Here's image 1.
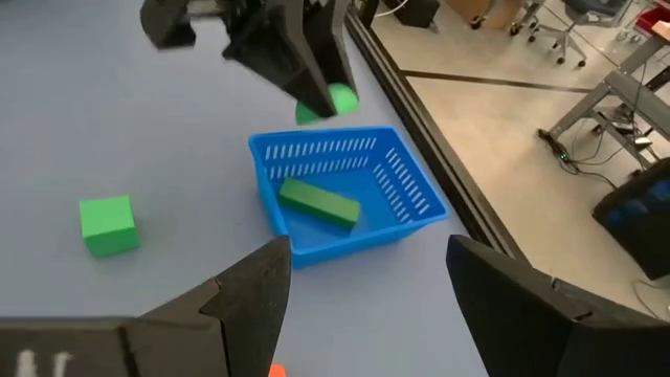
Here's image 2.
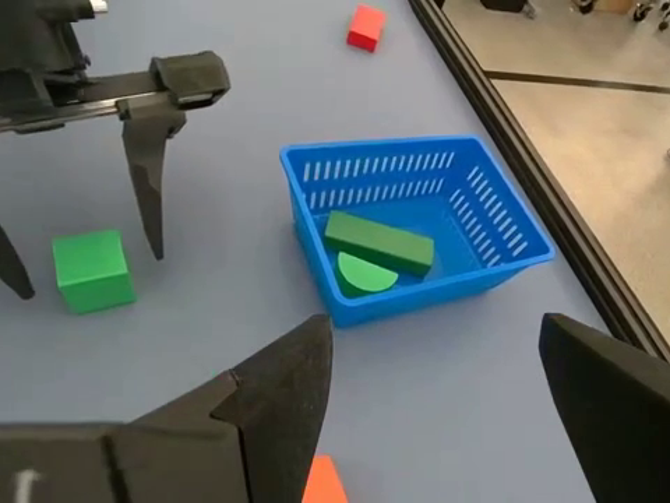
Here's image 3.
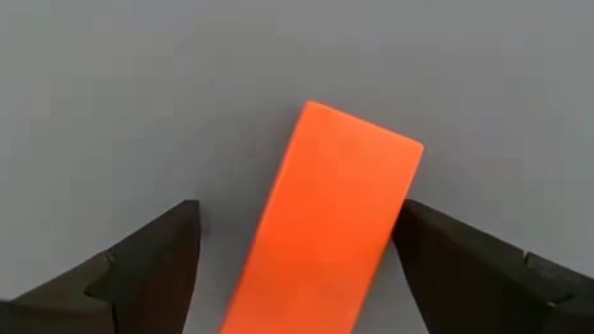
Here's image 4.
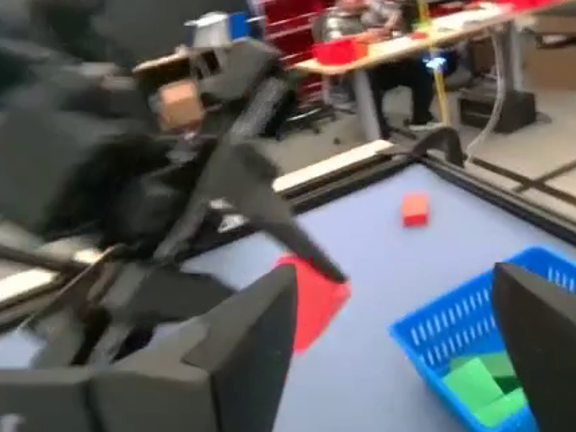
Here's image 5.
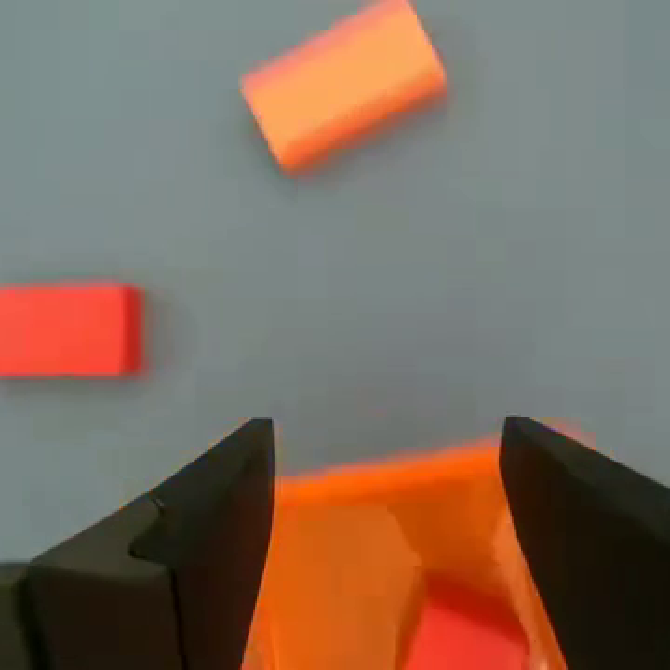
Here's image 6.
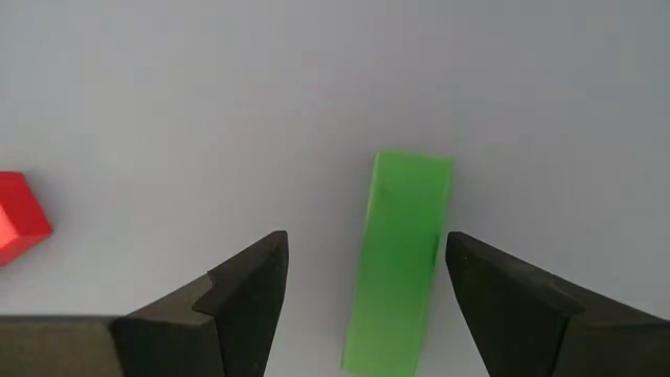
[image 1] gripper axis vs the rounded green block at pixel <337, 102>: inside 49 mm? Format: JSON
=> {"answer": true}
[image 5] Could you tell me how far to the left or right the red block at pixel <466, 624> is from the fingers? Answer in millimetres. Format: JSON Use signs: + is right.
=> {"right_mm": 26}
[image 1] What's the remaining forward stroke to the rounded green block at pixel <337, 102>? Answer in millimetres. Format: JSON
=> {"answer_mm": 142}
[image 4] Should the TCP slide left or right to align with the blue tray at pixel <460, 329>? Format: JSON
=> {"answer": "right"}
